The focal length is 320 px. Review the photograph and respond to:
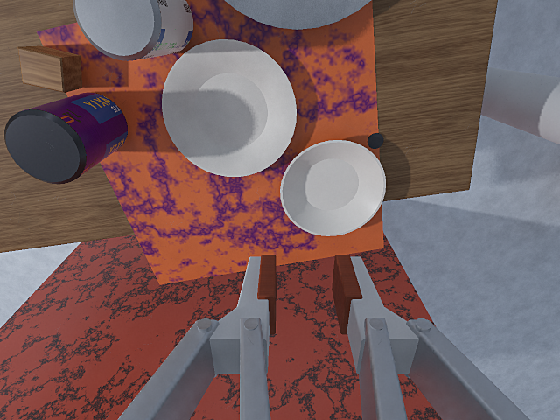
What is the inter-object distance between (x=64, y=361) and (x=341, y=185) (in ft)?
2.49

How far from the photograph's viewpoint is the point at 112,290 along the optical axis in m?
0.95

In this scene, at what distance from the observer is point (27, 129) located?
29.6 centimetres

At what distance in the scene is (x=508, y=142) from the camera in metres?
1.19

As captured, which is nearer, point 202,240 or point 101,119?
point 101,119

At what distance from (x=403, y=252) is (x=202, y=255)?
1.15 m

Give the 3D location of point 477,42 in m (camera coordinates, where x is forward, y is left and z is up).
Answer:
(0.366, -0.225, 0.191)

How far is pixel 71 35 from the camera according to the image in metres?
0.36

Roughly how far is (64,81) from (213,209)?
22.6 centimetres

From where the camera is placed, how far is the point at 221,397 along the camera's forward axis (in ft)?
2.00

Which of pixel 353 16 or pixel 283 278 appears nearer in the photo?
pixel 353 16

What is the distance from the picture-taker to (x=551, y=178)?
4.150 ft

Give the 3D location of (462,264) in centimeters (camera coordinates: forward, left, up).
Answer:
(146.2, -83.2, -24.9)

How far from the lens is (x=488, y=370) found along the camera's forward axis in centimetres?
182.9

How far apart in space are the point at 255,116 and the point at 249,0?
0.397 feet

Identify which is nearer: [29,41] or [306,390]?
[29,41]

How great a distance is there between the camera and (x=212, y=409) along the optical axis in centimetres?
59.4
